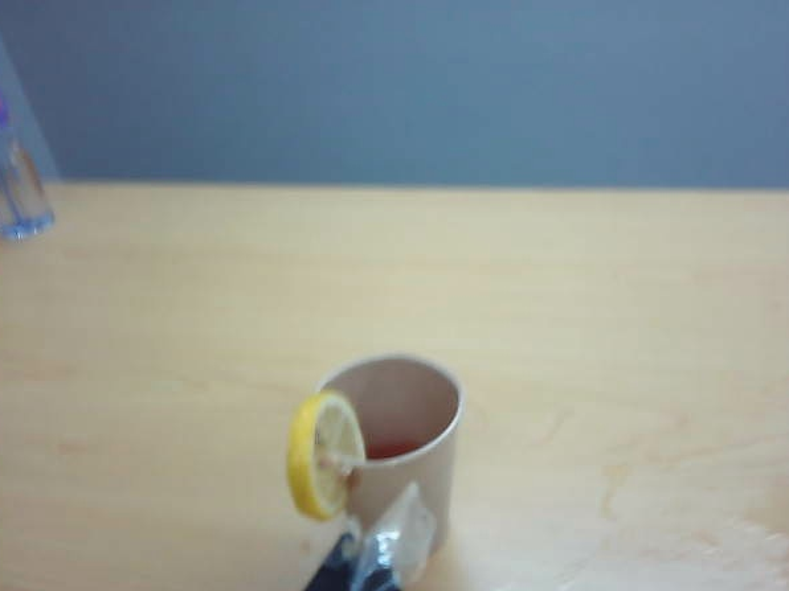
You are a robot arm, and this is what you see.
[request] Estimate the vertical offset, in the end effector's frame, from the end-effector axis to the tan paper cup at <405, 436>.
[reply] down by 14.0 cm
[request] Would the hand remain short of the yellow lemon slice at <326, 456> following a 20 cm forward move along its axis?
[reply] no
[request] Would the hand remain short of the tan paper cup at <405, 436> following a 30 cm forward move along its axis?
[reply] no
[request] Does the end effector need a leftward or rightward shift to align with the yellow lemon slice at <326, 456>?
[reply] left
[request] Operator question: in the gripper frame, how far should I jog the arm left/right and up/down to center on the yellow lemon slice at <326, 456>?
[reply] left by 2.9 cm / down by 9.2 cm
